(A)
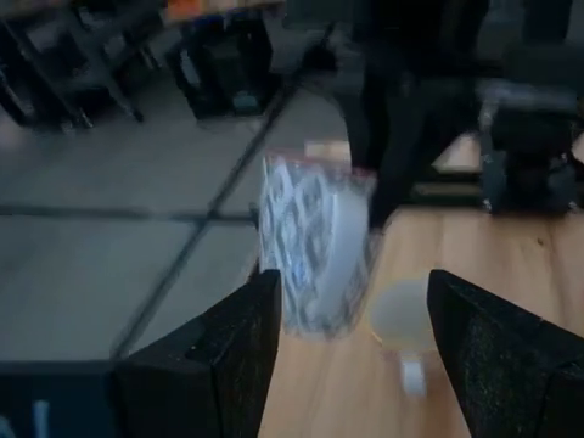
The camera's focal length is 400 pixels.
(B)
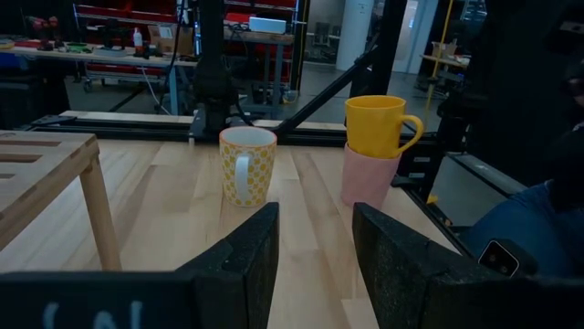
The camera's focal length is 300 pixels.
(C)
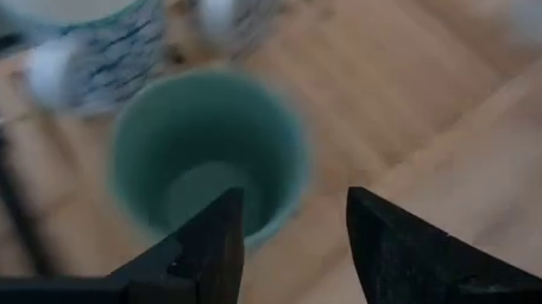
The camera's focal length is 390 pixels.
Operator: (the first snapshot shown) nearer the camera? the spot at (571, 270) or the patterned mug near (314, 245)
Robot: the patterned mug near (314, 245)
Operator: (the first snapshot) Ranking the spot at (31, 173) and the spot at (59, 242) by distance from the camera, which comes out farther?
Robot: the spot at (31, 173)
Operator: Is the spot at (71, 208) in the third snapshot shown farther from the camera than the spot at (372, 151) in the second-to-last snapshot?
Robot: no
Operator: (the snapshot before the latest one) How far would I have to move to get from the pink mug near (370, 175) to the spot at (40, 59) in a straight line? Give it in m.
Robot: 3.151 meters
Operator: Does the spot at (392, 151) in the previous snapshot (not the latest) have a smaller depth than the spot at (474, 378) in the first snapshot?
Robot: no
